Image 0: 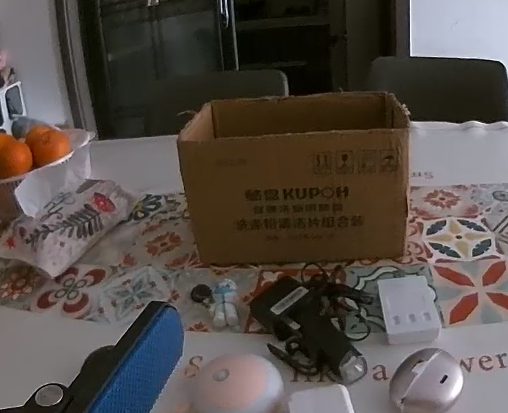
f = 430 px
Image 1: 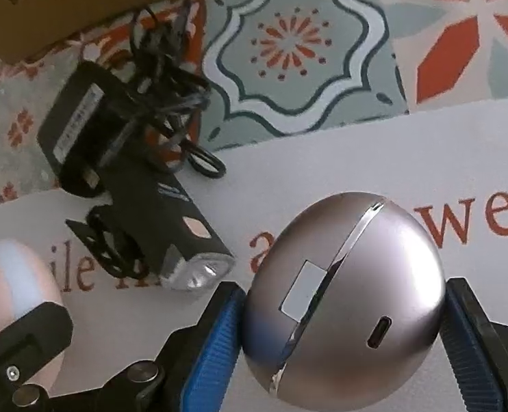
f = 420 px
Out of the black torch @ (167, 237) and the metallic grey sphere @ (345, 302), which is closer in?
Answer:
metallic grey sphere
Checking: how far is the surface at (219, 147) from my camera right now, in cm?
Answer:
18.3
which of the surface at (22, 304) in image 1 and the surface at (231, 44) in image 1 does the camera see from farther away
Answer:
surface at (231, 44) in image 1
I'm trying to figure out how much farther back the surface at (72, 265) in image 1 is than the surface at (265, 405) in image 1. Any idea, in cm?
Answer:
5.0
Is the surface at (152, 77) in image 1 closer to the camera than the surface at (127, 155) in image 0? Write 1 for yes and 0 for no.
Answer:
1
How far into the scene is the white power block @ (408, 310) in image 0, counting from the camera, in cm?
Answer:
35.3
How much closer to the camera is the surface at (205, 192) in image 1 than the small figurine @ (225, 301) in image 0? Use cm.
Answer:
22.6
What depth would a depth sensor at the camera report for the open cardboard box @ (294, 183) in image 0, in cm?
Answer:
41.7
